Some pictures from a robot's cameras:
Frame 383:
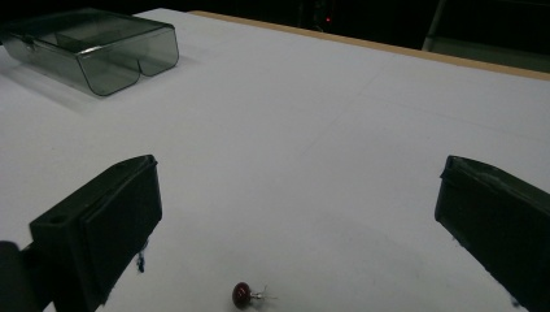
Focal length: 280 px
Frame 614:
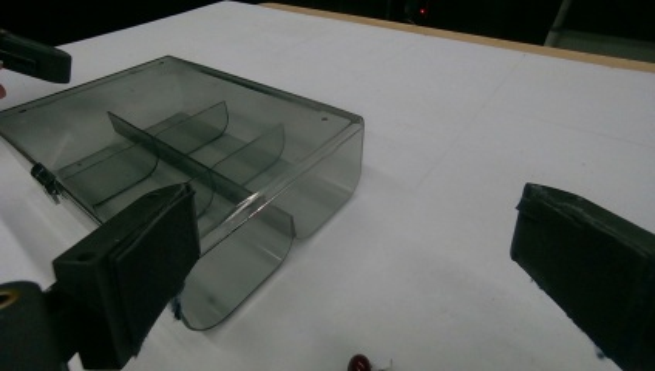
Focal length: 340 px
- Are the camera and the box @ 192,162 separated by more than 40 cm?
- No.
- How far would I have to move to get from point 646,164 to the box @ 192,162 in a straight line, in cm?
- 28.9 cm.
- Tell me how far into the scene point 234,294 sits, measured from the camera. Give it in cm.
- 15.3 cm.
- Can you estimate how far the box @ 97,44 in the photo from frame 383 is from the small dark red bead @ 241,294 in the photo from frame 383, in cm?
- 27.8 cm.
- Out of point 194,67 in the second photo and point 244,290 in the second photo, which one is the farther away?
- Point 194,67 in the second photo.
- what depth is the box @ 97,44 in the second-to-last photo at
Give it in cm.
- 27.6 cm.
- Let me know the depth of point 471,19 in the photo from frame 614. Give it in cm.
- 154.6 cm.
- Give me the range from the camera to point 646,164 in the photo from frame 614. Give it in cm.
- 21.9 cm.
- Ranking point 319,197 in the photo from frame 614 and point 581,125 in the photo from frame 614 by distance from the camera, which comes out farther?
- Point 581,125 in the photo from frame 614.
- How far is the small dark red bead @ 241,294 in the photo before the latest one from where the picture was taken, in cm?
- 13.0 cm.
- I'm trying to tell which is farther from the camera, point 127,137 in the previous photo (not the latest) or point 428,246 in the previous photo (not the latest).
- Point 127,137 in the previous photo (not the latest).
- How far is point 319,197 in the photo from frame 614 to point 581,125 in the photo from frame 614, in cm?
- 22.4 cm.
